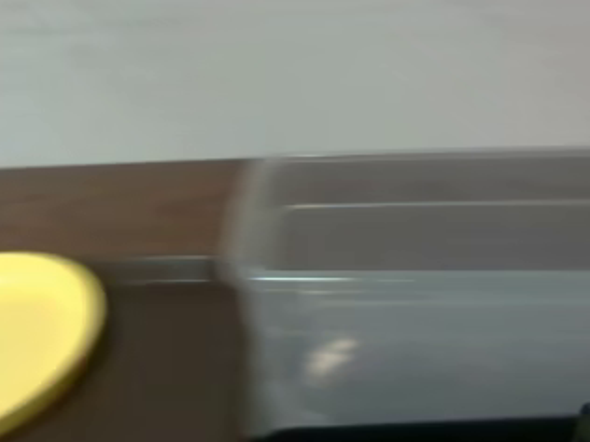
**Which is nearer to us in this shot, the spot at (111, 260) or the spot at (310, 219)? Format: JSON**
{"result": "spot at (310, 219)"}

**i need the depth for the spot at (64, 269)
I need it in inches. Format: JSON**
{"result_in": 16.2}

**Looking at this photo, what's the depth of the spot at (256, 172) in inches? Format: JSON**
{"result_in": 13.2}

